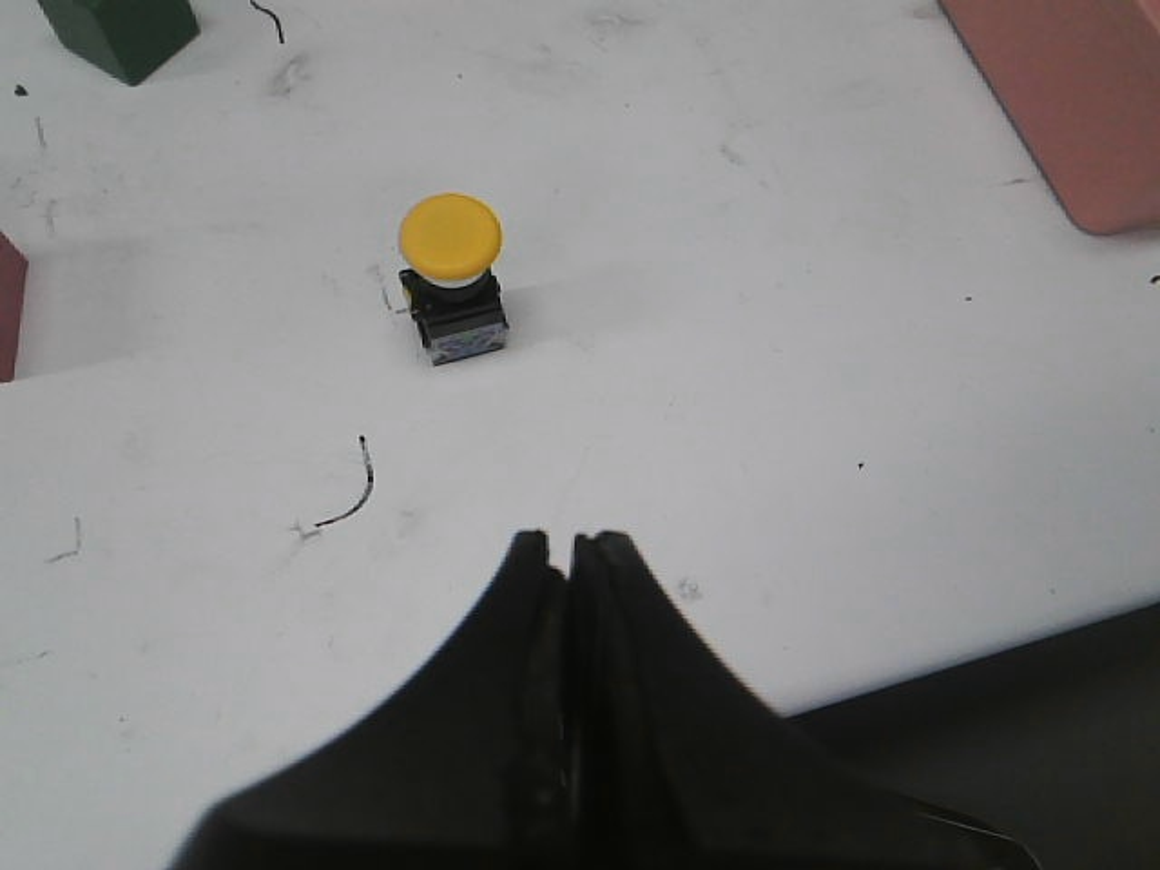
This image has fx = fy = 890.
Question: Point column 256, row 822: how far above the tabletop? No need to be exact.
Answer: approximately 284 millimeters

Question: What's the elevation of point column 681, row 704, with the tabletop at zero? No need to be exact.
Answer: approximately 266 millimeters

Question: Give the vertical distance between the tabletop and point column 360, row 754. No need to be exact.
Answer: approximately 274 millimeters

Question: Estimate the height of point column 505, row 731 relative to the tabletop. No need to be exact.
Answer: approximately 271 millimeters

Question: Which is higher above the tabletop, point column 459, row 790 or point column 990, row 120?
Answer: point column 459, row 790

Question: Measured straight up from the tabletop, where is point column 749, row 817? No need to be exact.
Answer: approximately 281 millimeters

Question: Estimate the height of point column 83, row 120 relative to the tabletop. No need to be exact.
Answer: approximately 0 millimeters

